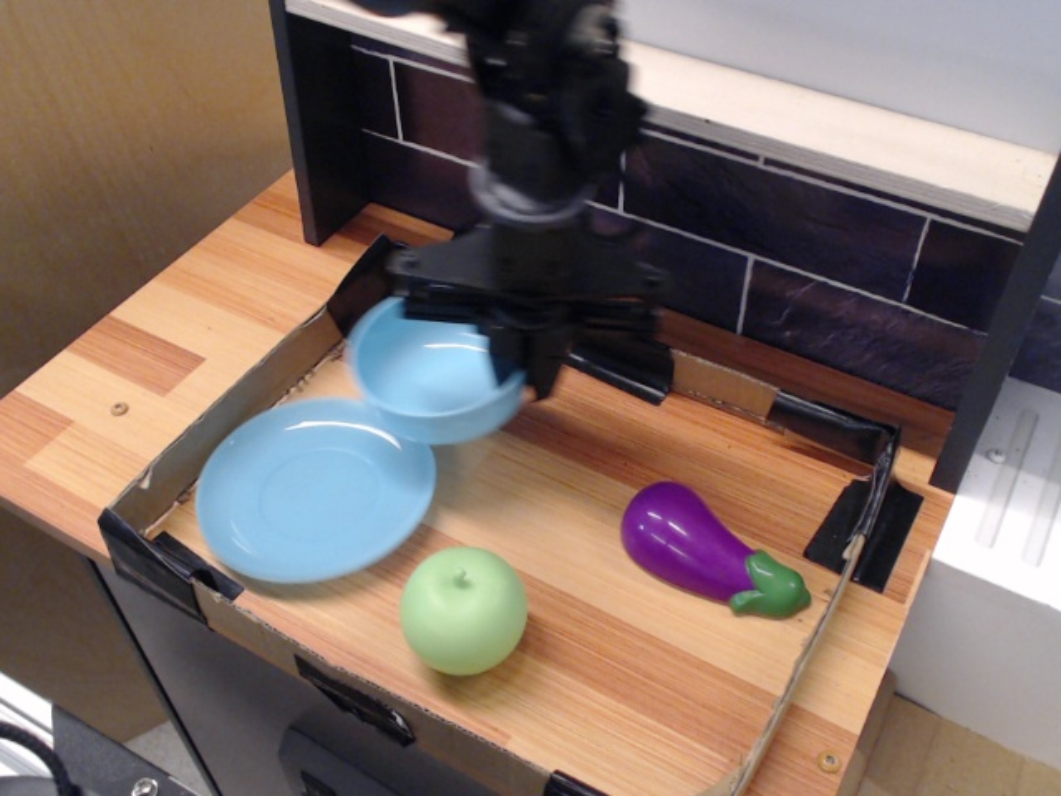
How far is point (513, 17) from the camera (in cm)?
24.6
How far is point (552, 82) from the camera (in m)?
0.273
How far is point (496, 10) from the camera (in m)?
0.248
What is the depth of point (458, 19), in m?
0.237
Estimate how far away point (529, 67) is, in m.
0.260
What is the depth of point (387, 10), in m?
0.213
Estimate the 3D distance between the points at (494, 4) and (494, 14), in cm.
0.6
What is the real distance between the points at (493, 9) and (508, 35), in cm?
0.7
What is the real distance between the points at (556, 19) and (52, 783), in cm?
22.9
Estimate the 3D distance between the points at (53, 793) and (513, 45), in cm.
21.6
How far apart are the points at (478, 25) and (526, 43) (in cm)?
1.4
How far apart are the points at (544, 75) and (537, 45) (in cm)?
1.3
